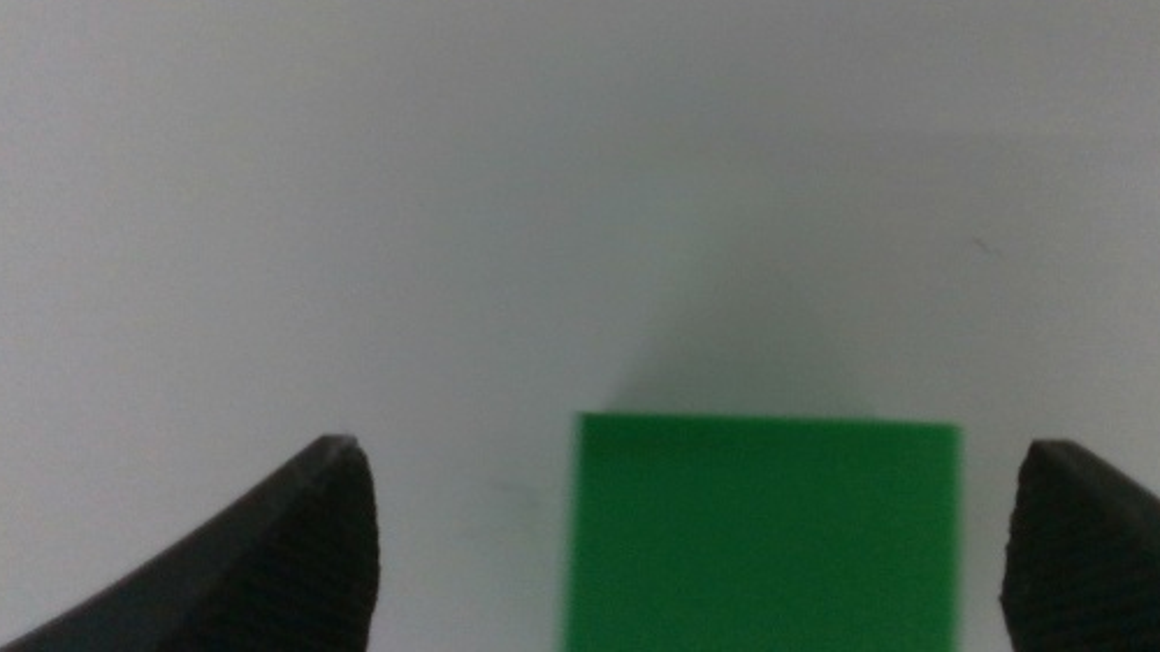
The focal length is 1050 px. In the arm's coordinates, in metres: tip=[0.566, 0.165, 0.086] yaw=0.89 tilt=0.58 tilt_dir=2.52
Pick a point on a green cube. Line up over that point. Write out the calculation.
Green cube: at (766, 530)
Where the gripper would land: (694, 503)
Error right in the picture ~ 0.010 m
Error up in the picture ~ -0.003 m
Picture right, in the arm's axes = (cos(yaw), sin(yaw)) = (cos(0.89), sin(0.89)) = (0.629, 0.777)
Picture up, in the arm's axes = (-sin(yaw), cos(yaw)) = (-0.777, 0.629)
Move = error right * picture right + error up * picture up = 0.010 * (0.629, 0.777) + (-0.003) * (-0.777, 0.629) = (0.009, 0.006) m
New position = tip + move = (0.566, 0.165) + (0.009, 0.006) = (0.575, 0.171) m
Distance to move = sqrt(0.009**2 + 0.006**2) = 0.011 m
Already lined up (within 0.02 m)? 0.011 < 0.02, so yes
